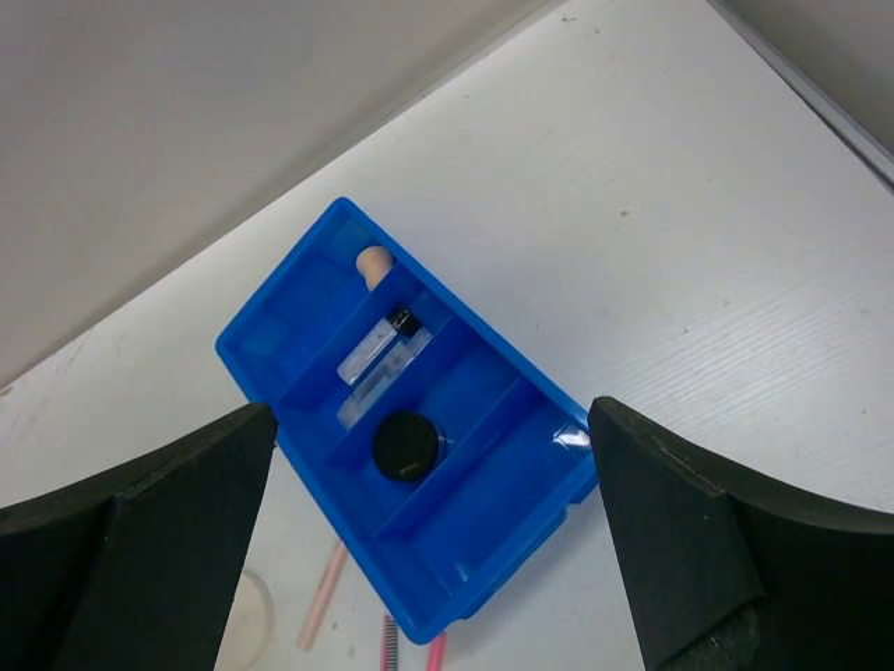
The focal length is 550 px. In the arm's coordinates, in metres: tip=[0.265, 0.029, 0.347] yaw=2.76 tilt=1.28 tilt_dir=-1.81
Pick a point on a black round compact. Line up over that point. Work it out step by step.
Black round compact: at (405, 441)
Going straight down, the gripper lands at: (626, 504)
Gap right in the image ~ -0.173 m
Gap up in the image ~ 0.059 m
Image right, in the arm's axes = (cos(yaw), sin(yaw)) = (cos(2.76), sin(2.76)) = (-0.928, 0.372)
Image up, in the arm's axes = (-sin(yaw), cos(yaw)) = (-0.372, -0.928)
Move = gap right * image right + gap up * image up = -0.173 * (-0.928, 0.372) + 0.059 * (-0.372, -0.928) = (0.139, -0.119) m
New position = tip + move = (0.265, 0.029) + (0.139, -0.119) = (0.404, -0.090) m
Length of the move = sqrt(0.139**2 + (-0.119)**2) = 0.183 m
Lined up before moving (within 0.02 m)? 0.183 >= 0.02, so no
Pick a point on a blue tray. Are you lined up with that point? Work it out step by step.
Blue tray: at (439, 541)
Going straight down, the gripper lands at: (626, 504)
Gap right in the image ~ -0.156 m
Gap up in the image ~ -0.024 m
Image right, in the arm's axes = (cos(yaw), sin(yaw)) = (cos(2.76), sin(2.76)) = (-0.928, 0.372)
Image up, in the arm's axes = (-sin(yaw), cos(yaw)) = (-0.372, -0.928)
Move = gap right * image right + gap up * image up = -0.156 * (-0.928, 0.372) + (-0.024) * (-0.372, -0.928) = (0.154, -0.036) m
New position = tip + move = (0.265, 0.029) + (0.154, -0.036) = (0.419, -0.007) m
Length of the move = sqrt(0.154**2 + (-0.036)**2) = 0.158 m
Lined up (within 0.02 m)? 0.158 >= 0.02, so no
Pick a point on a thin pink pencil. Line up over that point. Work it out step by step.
Thin pink pencil: at (337, 562)
Going straight down, the gripper lands at: (626, 504)
Gap right in the image ~ -0.262 m
Gap up in the image ~ -0.040 m
Image right, in the arm's axes = (cos(yaw), sin(yaw)) = (cos(2.76), sin(2.76)) = (-0.928, 0.372)
Image up, in the arm's axes = (-sin(yaw), cos(yaw)) = (-0.372, -0.928)
Move = gap right * image right + gap up * image up = -0.262 * (-0.928, 0.372) + (-0.040) * (-0.372, -0.928) = (0.258, -0.060) m
New position = tip + move = (0.265, 0.029) + (0.258, -0.060) = (0.523, -0.031) m
Length of the move = sqrt(0.258**2 + (-0.060)**2) = 0.265 m
Lined up before moving (within 0.02 m)? 0.265 >= 0.02, so no
